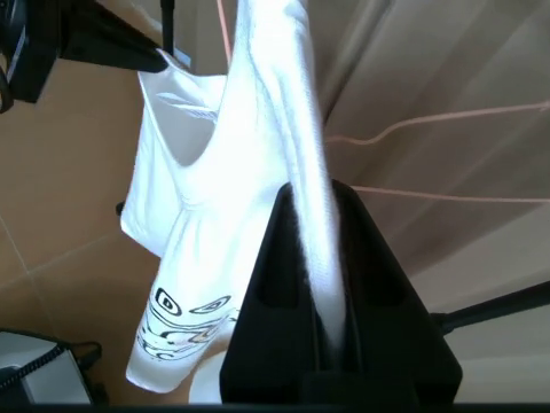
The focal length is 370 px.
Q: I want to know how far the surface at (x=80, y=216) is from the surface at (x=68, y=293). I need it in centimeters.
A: Roughly 23.9 cm.
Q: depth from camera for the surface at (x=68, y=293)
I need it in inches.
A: It's roughly 42.7 in from the lens.
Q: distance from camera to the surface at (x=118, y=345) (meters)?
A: Its depth is about 1.065 m.
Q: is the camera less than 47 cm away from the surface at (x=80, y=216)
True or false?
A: False
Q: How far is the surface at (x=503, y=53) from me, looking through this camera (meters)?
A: 0.501 m from the camera.
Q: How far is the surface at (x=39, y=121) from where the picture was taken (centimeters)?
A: I'd say 127.2 cm.
